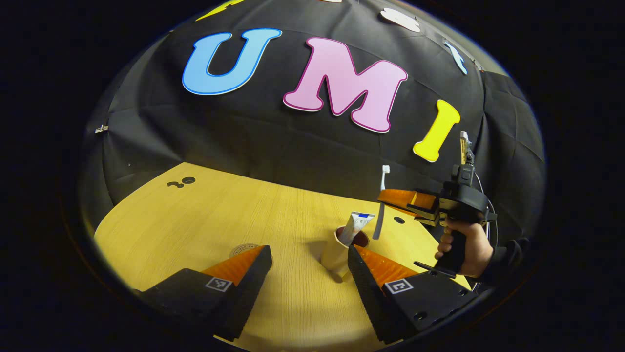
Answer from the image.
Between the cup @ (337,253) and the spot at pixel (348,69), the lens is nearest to the cup @ (337,253).
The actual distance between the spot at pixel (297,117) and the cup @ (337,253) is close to 42.7cm.
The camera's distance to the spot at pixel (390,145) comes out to 49.7cm.
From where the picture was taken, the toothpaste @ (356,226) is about 24.3cm away.
